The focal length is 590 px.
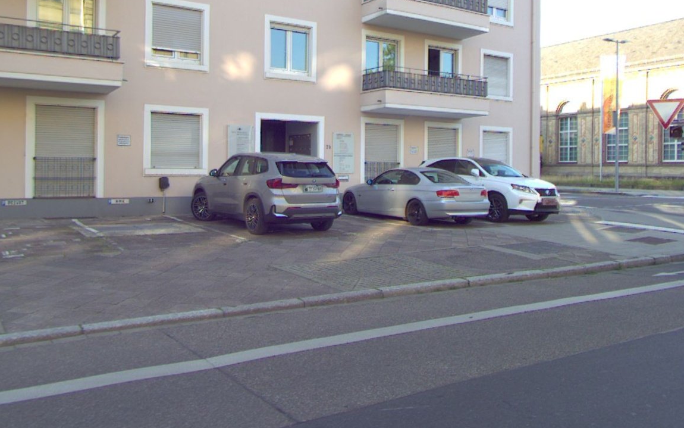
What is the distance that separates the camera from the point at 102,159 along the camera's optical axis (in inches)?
541

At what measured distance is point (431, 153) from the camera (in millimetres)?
17967

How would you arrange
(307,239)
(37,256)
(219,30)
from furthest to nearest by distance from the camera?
(219,30), (307,239), (37,256)

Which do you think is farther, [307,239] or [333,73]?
[333,73]

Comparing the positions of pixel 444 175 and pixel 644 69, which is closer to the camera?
pixel 444 175

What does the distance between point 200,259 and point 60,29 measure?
6.76 metres

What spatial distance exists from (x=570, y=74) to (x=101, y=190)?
52.2m

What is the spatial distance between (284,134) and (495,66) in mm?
8578

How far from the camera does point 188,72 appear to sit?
14.9m

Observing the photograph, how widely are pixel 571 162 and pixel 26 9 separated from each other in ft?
175

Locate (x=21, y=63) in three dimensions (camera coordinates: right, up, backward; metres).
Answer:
(-6.67, 2.99, -11.47)

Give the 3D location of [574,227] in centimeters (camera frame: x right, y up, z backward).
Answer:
(528, -27, -1406)

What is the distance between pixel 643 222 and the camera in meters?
16.1

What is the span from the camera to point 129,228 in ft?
35.9

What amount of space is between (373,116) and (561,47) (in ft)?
171

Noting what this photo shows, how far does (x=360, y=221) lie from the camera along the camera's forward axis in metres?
13.6

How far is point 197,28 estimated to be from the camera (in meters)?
15.0

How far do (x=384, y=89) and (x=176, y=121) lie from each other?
6.18 m

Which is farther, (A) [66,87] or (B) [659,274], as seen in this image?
(A) [66,87]

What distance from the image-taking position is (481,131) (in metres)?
21.7

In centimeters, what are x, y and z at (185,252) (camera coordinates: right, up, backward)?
(-246, -58, -906)

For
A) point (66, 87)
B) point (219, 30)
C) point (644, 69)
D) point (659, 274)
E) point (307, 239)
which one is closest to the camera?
point (659, 274)

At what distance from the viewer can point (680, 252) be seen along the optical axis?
39.2 feet
